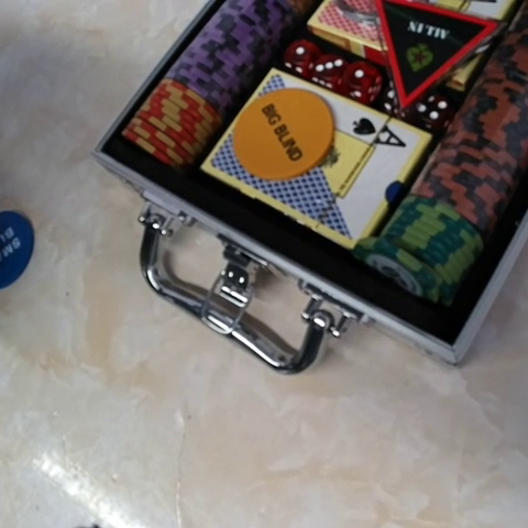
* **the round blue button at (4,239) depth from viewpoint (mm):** 308
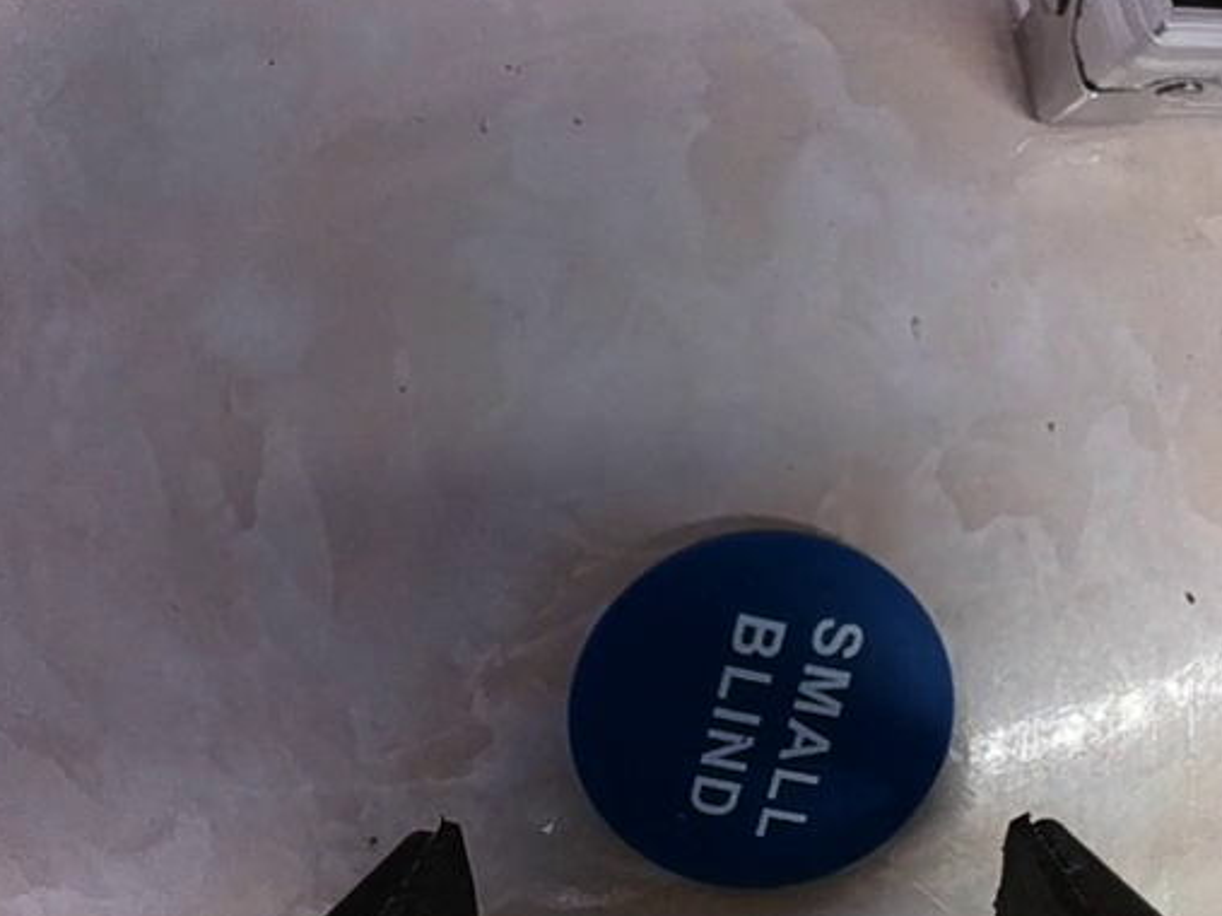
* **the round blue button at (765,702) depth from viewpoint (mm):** 103
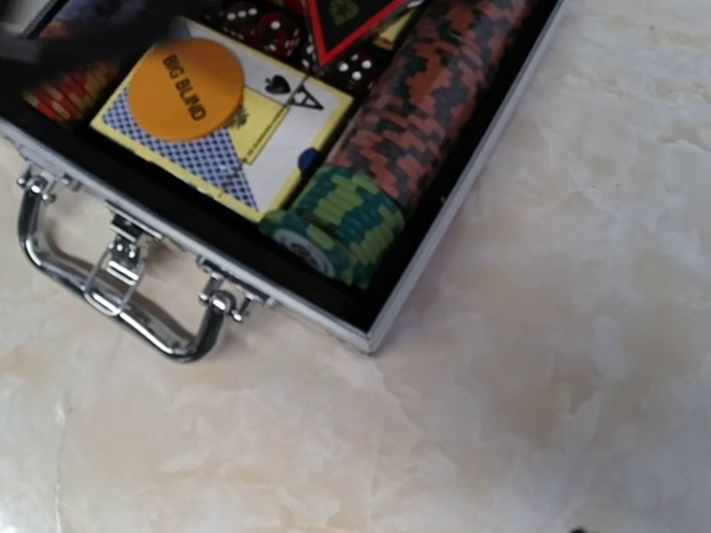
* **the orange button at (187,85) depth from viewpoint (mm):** 253
